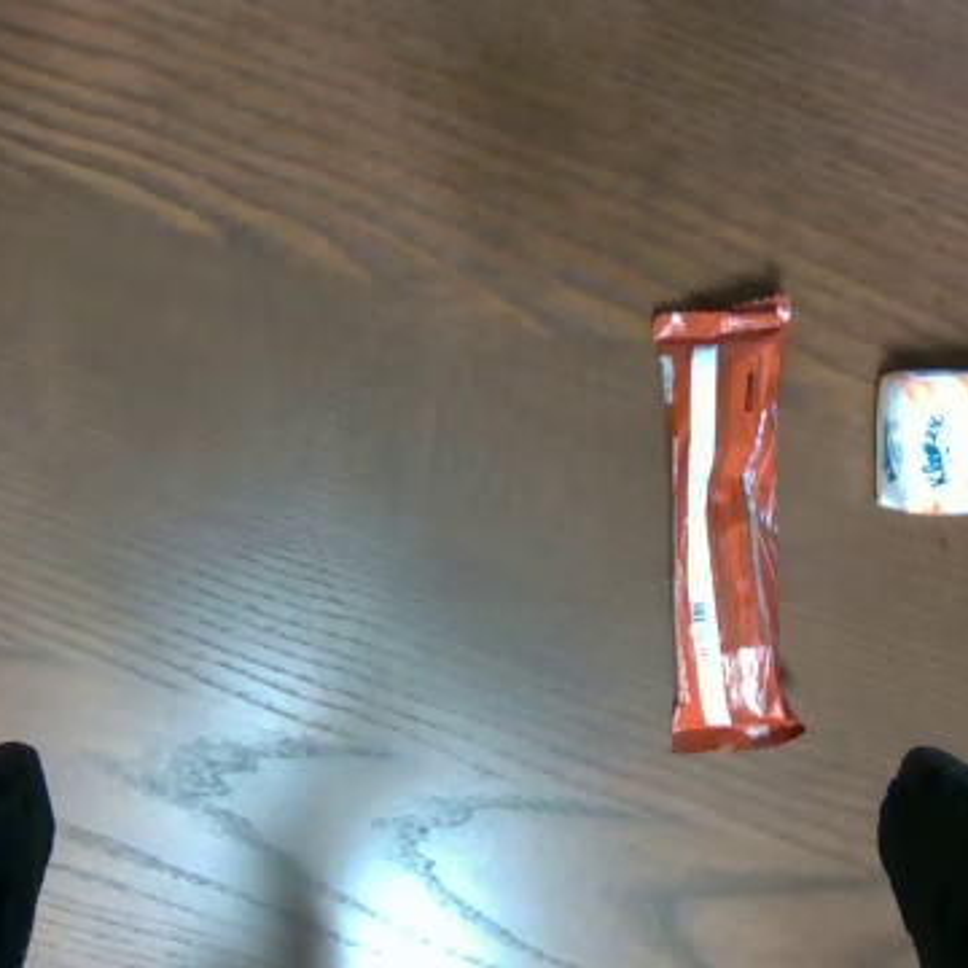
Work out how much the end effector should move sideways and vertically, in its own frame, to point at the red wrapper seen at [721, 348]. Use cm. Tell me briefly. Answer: You'd move 10.2 cm right and 3.0 cm down.
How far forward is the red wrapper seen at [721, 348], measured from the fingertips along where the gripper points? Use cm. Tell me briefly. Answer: Approximately 26.1 cm.
